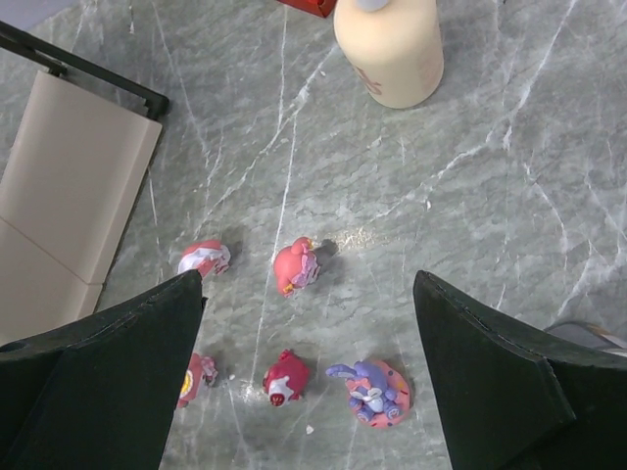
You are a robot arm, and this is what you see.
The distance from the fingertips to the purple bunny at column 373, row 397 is 24cm.
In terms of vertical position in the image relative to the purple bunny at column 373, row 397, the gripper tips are further up.
